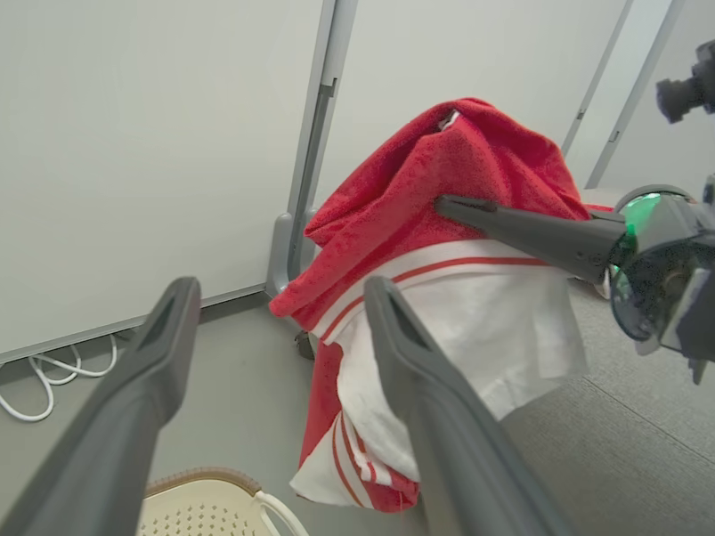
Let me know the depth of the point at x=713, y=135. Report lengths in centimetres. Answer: Roughly 126.5 cm.
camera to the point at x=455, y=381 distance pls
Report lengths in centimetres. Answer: Somewhere near 7.5 cm.
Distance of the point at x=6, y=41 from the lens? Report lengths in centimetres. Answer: 42.2 cm.
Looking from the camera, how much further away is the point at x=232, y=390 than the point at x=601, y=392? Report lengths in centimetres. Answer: Just about 31.8 cm.
